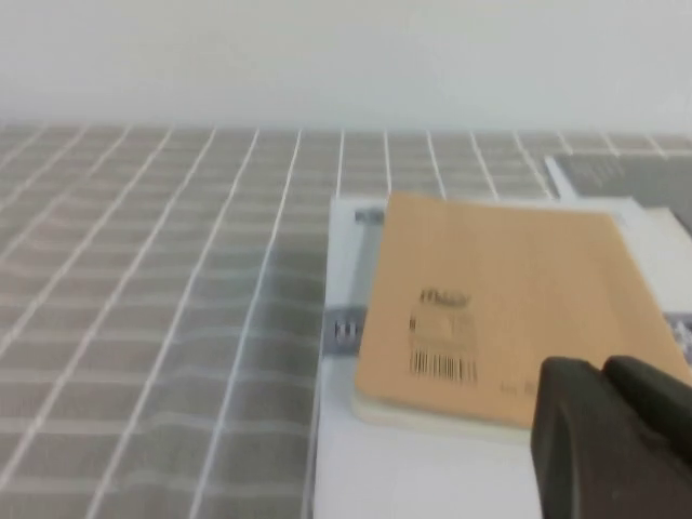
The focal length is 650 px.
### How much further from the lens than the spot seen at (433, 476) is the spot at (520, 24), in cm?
44.4 centimetres

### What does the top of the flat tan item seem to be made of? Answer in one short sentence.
It seems to be made of cardboard or thick paper.

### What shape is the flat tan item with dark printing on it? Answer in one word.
Rectangle

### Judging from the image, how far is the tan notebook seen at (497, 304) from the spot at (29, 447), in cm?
24.0 centimetres

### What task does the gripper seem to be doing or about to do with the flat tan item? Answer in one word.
Grasping

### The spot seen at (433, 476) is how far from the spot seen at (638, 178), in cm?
48.8 centimetres

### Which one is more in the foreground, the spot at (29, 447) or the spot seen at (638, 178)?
the spot at (29, 447)

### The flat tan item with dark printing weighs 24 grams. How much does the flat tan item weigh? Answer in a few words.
24 grams

